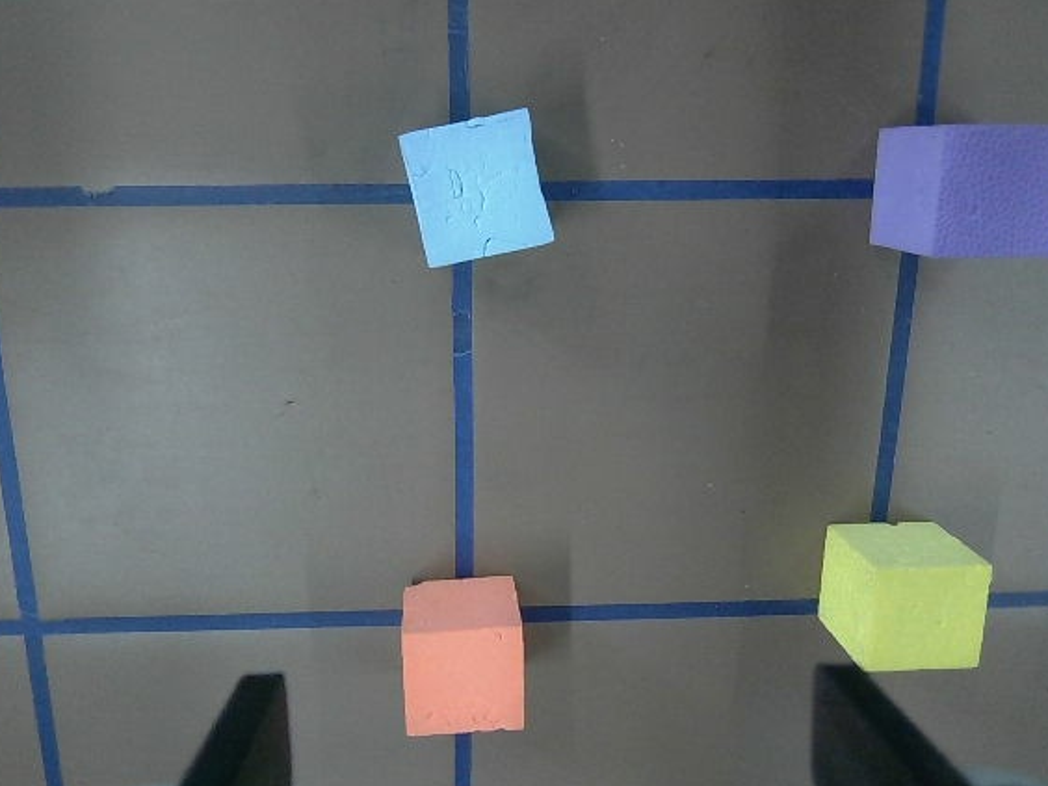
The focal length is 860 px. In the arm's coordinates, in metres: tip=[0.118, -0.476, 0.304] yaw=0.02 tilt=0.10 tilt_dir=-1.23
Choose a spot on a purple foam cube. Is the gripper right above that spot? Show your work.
Purple foam cube: pixel (957, 190)
Going straight down, the gripper lands at: (487, 379)
Error right in the image ≈ 0.214 m
Error up in the image ≈ 0.095 m
Image right, in the arm's axes = (cos(yaw), sin(yaw)) = (cos(0.02), sin(0.02)) = (1.000, 0.020)
Image up, in the arm's axes = (-sin(yaw), cos(yaw)) = (-0.020, 1.000)
Move = error right × image right + error up × image up = 0.214 × (1.000, 0.020) + 0.095 × (-0.020, 1.000) = (0.212, 0.099) m
New position = tip + move = (0.118, -0.476) + (0.212, 0.099) = (0.330, -0.377) m
Distance to move = √(0.212² + 0.099²) = 0.234 m
Lined up (within 0.02 m)? 0.234 ≥ 0.02, so no
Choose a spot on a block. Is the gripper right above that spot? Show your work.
Block: pixel (471, 171)
Going straight down, the gripper lands at: (487, 379)
Error right in the image ≈ -0.008 m
Error up in the image ≈ 0.106 m
Image right, in the arm's axes = (cos(yaw), sin(yaw)) = (cos(0.02), sin(0.02)) = (1.000, 0.020)
Image up, in the arm's axes = (-sin(yaw), cos(yaw)) = (-0.020, 1.000)
Move = error right × image right + error up × image up = -0.008 × (1.000, 0.020) + 0.106 × (-0.020, 1.000) = (-0.010, 0.106) m
New position = tip + move = (0.118, -0.476) + (-0.010, 0.106) = (0.108, -0.370) m
Distance to move = √((-0.010)² + 0.106²) = 0.106 m
Lined up (within 0.02 m)? 0.106 ≥ 0.02, so no
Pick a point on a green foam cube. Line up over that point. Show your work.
Green foam cube: pixel (905, 589)
Going straight down, the gripper lands at: (487, 379)
Error right in the image ≈ 0.210 m
Error up in the image ≈ -0.105 m
Image right, in the arm's axes = (cos(yaw), sin(yaw)) = (cos(0.02), sin(0.02)) = (1.000, 0.020)
Image up, in the arm's axes = (-sin(yaw), cos(yaw)) = (-0.020, 1.000)
Move = error right × image right + error up × image up = 0.210 × (1.000, 0.020) + (-0.105) × (-0.020, 1.000) = (0.212, -0.101) m
New position = tip + move = (0.118, -0.476) + (0.212, -0.101) = (0.330, -0.577) m
Distance to move = √(0.212² + (-0.101)²) = 0.235 m
Lined up before moving (within 0.02 m)? 0.235 ≥ 0.02, so no
